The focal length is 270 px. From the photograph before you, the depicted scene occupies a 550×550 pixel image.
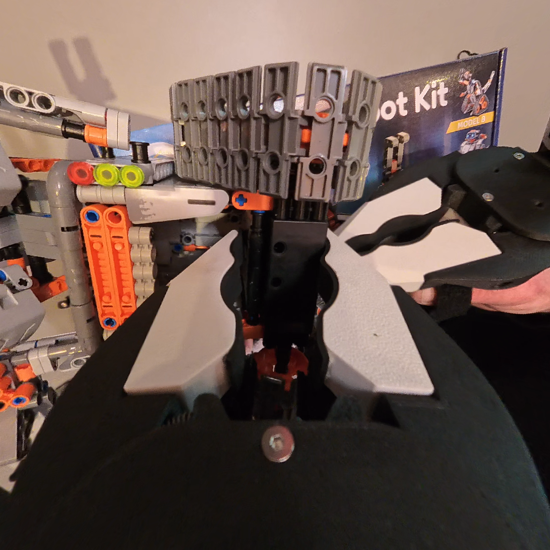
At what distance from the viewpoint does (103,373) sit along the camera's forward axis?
0.068m

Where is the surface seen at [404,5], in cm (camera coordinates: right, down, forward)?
(11.4, -23.8, 21.7)

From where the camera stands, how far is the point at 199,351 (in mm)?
72

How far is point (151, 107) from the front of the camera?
0.212m

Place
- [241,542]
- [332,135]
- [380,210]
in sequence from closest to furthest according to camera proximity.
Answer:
[241,542], [332,135], [380,210]

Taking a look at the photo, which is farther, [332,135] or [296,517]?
[332,135]

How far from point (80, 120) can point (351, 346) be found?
0.140 meters

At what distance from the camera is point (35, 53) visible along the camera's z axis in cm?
18.5

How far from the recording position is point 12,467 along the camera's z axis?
1.082 ft

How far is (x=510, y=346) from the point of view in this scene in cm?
26.7

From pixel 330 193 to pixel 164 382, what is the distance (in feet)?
0.266

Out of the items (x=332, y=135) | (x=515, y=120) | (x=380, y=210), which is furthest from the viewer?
(x=515, y=120)

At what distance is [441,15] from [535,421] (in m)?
0.365

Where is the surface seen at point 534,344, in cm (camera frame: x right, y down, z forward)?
(24.8, 6.4, 25.4)

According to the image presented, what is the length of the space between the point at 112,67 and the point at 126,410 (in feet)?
0.822

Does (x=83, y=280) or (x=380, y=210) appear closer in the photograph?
(x=83, y=280)

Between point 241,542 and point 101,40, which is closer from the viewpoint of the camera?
point 241,542

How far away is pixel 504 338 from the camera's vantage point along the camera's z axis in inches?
10.79

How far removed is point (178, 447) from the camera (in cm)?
5.1

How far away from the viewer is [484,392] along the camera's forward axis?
62mm

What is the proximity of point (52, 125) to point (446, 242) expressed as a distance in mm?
186

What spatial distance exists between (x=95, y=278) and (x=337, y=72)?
0.124 m

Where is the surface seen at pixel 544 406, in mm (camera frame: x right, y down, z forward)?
(225, 108, 226)
